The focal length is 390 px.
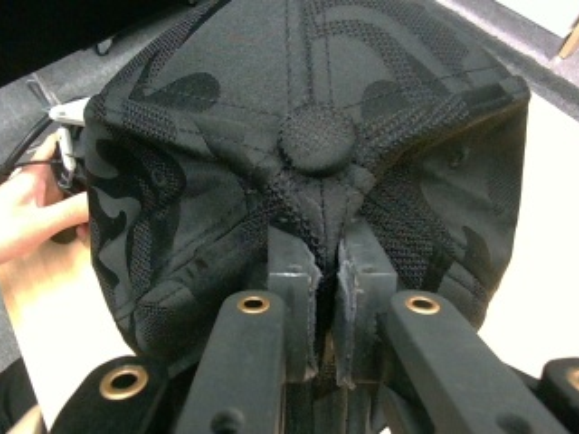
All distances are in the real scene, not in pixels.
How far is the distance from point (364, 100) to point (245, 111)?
3.6 centimetres

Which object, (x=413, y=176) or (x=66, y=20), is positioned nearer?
(x=413, y=176)

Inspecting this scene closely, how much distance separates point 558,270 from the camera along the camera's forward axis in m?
0.361

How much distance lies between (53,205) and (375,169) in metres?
0.302

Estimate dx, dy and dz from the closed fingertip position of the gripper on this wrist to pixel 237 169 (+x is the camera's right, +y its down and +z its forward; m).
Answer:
(-0.021, -0.020, 0.002)

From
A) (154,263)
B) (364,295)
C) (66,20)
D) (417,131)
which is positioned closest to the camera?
(364,295)

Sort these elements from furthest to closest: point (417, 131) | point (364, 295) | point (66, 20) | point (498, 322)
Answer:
point (66, 20) > point (498, 322) > point (417, 131) > point (364, 295)

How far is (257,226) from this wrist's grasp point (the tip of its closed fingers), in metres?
0.016

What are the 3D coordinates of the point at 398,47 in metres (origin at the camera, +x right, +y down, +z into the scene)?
(0.037, -0.058, 0.135)

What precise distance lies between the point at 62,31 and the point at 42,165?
4.097ft

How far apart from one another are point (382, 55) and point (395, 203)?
0.051 metres

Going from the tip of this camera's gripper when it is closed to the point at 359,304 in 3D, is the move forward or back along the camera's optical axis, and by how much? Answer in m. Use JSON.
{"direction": "back", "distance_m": 0.028}

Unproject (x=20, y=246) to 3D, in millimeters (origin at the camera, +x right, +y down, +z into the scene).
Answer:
(-217, 24, 311)

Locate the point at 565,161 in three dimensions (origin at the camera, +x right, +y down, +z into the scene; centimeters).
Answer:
(29.0, -5.8, 41.8)

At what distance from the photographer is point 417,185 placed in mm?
128

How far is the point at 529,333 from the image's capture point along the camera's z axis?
0.335 metres

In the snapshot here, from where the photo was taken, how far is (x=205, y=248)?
0.122 m

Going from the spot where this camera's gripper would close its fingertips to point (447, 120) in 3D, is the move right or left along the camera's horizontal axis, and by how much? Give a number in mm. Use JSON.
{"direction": "right", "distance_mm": 41}

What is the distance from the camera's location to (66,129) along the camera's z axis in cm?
30.6

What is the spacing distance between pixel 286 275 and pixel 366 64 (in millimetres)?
80

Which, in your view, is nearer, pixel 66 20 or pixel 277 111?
pixel 277 111

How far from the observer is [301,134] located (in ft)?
0.359

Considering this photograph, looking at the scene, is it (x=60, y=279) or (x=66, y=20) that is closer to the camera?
(x=60, y=279)

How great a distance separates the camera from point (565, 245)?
373 mm

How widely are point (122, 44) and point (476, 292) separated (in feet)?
5.504

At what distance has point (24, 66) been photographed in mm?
1281

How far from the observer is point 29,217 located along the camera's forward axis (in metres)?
0.309
